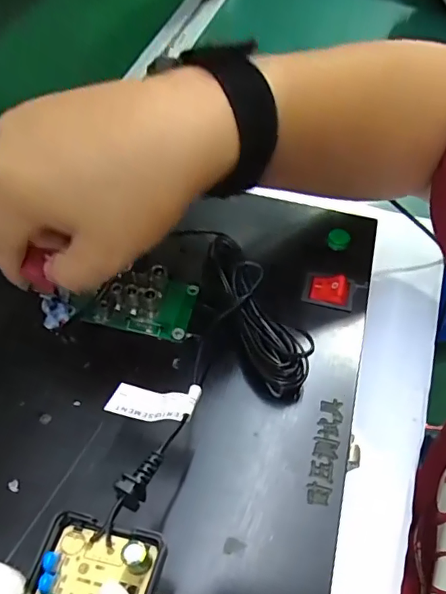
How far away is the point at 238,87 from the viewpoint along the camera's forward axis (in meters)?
0.23

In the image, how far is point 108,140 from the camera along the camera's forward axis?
0.22 meters

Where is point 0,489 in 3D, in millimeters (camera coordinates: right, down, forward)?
(-103, 92, 232)

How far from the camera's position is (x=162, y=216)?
0.741 feet

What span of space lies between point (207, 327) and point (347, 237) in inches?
4.27

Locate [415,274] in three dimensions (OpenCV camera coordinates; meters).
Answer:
(0.154, -0.013, 0.395)

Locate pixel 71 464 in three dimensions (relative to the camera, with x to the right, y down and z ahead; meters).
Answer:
(-0.073, 0.084, 0.241)

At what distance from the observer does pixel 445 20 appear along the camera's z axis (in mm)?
692

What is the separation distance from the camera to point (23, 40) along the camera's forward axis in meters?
0.81

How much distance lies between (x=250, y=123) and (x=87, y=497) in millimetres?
184

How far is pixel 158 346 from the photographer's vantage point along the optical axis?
29.0 centimetres

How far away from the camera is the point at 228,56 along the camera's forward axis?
0.731ft

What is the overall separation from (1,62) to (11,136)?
70.0 centimetres

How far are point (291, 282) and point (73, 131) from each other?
203mm

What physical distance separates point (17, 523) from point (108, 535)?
75mm

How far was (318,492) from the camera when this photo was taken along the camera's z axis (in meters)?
0.23

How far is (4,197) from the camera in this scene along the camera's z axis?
216mm
